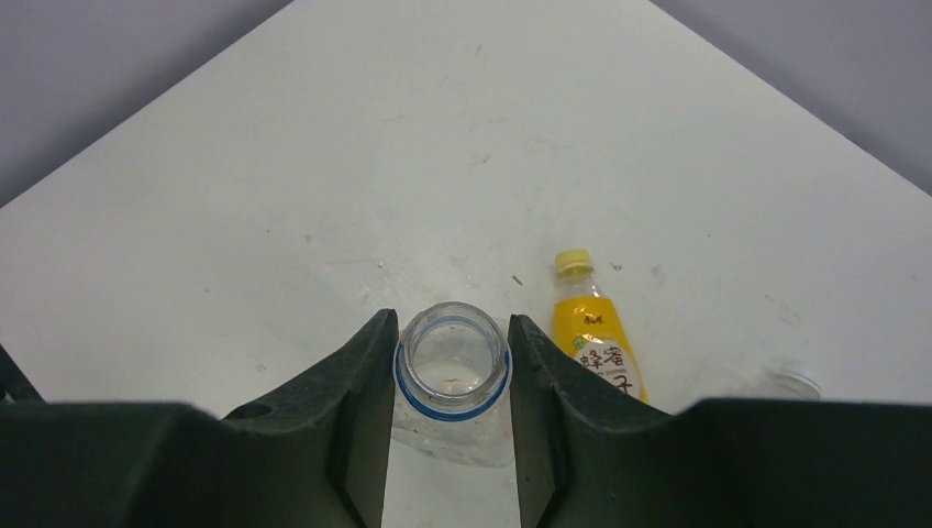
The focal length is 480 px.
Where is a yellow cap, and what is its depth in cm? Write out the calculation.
Location: (574, 261)
Edge pixels: (555, 262), (590, 260)
Apparent size = sqrt((590 - 555)**2 + (262 - 260)**2) = 35 px
Real size ~ 2.9 cm
Depth = focal length * real size / apparent size = 480 * 2.9 / 35 = 39.8 cm
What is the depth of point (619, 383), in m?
0.347
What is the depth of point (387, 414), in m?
0.118
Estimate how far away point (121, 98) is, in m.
0.460
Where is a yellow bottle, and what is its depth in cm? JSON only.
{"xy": [590, 338], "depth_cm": 36.3}
